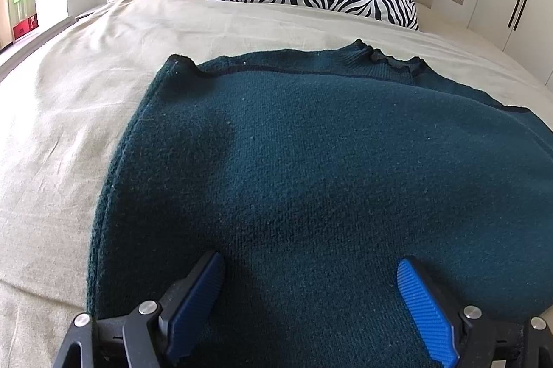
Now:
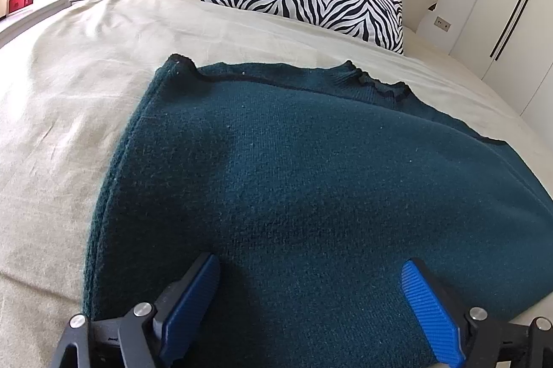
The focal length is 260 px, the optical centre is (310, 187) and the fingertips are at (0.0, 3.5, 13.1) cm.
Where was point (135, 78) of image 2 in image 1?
[138, 83]
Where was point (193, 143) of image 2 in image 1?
[191, 142]
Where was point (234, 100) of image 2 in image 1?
[235, 93]
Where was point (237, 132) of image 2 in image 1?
[237, 127]
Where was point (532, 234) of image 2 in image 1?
out of view
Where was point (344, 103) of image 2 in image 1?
[354, 82]
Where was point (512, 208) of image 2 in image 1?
[543, 182]
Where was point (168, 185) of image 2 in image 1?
[166, 187]
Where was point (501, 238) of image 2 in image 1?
[534, 218]
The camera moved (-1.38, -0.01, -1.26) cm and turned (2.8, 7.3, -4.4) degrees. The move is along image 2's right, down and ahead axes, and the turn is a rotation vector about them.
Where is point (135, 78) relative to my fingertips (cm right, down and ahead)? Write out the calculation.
In image 1: (138, 83)
Lens distortion: large, but it has little effect on this depth
Corrected for the turn = (138, 83) rotated by (-2.8, -7.3, 4.4) degrees = (99, 73)
Shift in x = 99 - 135 = -36 px
Pixels from centre = 99 - 310 = -211 px
Depth = (focal length · move right - pixels from centre · move ahead) / shift = (260 · (-1.38) - (-211) · (-1.26)) / (-36) = (-358.8 - 265.86) / (-36) = -624.66 / (-36) = 17.4 cm
Right of the camera ≈ -15.3 cm
Down from the camera ≈ -9.5 cm
Offset = (right, down, depth) - fingertips = (-15.3, -9.5, 17.4) - (0.0, 3.5, 13.1) = (-15.3, -13.0, 4.3) cm
Between the fingers? no
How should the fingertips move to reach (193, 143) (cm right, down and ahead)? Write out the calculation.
In image 1: (191, 142)
Lens distortion: large, but it has little effect on this depth
Corrected for the turn = (191, 142) rotated by (-2.8, -7.3, 4.4) degrees = (153, 141)
Shift in x = 153 - 193 = -40 px
Pixels from centre = 153 - 310 = -157 px
Depth = (focal length · move right - pixels from centre · move ahead) / shift = (260 · (-1.38) - (-157) · (-1.26)) / (-40) = (-358.8 - 197.82) / (-40) = -556.62 / (-40) = 13.9 cm
Right of the camera ≈ -6.8 cm
Down from the camera ≈ -2.6 cm
Offset = (right, down, depth) - fingertips = (-6.8, -2.6, 13.9) - (0.0, 3.5, 13.1) = (-6.8, -6.1, 0.8) cm
Between the fingers? no
